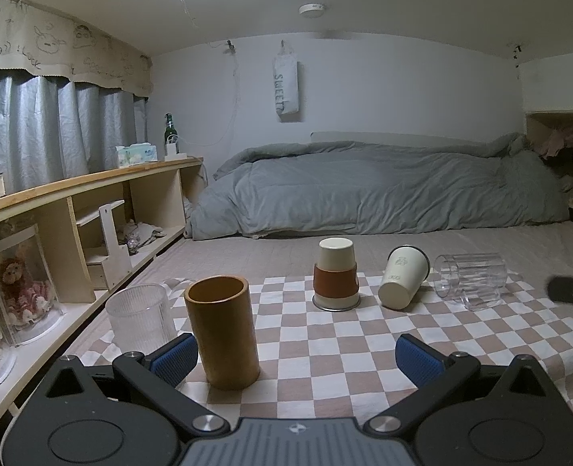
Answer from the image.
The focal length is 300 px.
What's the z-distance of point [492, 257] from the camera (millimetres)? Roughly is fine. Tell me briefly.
Estimated at 458 mm.
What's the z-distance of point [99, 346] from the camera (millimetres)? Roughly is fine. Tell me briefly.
Estimated at 414 mm.
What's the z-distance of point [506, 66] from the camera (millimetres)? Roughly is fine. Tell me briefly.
Estimated at 1289 mm.
